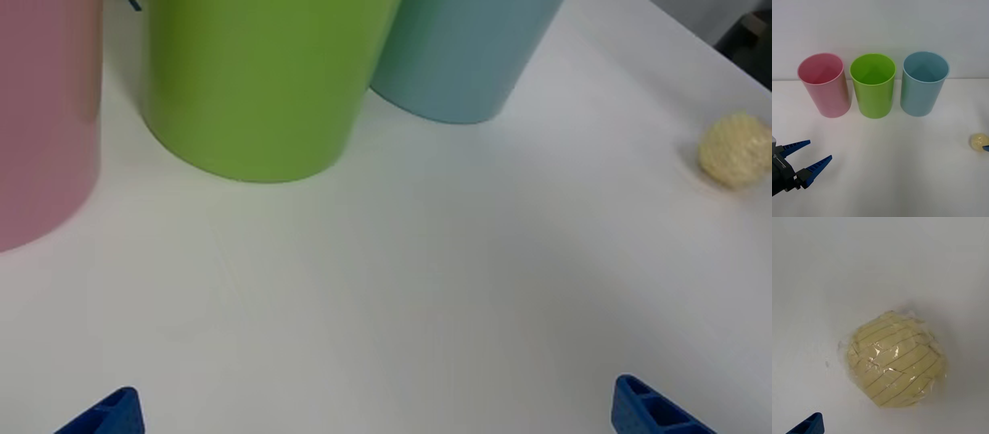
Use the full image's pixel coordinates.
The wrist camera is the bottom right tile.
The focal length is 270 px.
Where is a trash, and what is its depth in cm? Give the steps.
Position in the image: (896, 359)
Endpoints: (864, 324), (925, 394)
Size in pixels = √((925 − 864)² + (394 − 324)²) = 93 px
True size ≈ 6.1 cm
Distance = focal length × true size ÷ size in pixels = 270 × 6.1 ÷ 93 = 17.7 cm
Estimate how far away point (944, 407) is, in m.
0.22
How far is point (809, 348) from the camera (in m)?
0.22
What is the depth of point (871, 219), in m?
0.22
